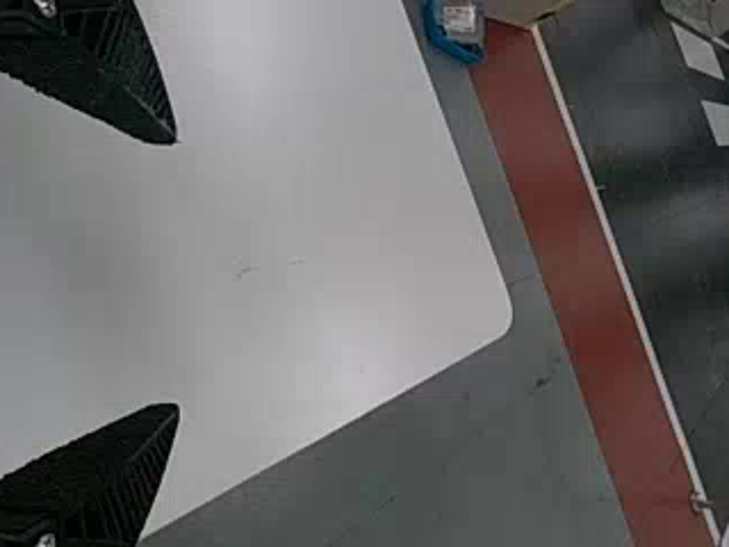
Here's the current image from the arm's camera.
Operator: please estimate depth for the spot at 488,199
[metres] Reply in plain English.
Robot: The distance between the lens and the spot at 488,199 is 2.11 m.
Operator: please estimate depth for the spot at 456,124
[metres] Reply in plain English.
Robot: The distance between the lens and the spot at 456,124 is 2.11 m.
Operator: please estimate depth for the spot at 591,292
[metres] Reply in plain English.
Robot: The distance between the lens and the spot at 591,292 is 2.50 m.
